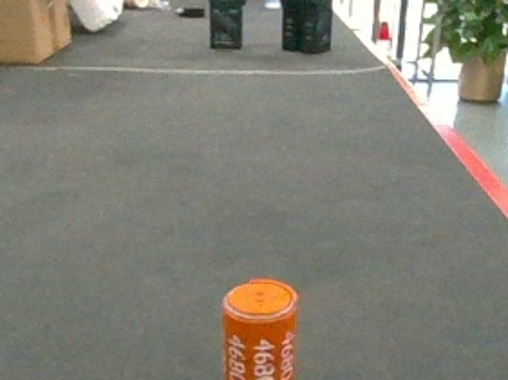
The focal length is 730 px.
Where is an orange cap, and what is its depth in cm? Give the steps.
Position in the image: (261, 351)
Opposite edges: (225, 352), (295, 352)
Apparent size = 295 - 225 = 70 px
Real size ≈ 4.3 cm
Distance from the camera = focal length * real size / apparent size = 730 * 4.3 / 70 = 44.8 cm
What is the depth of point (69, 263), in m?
0.672
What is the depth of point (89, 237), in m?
0.726
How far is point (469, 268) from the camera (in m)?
0.673
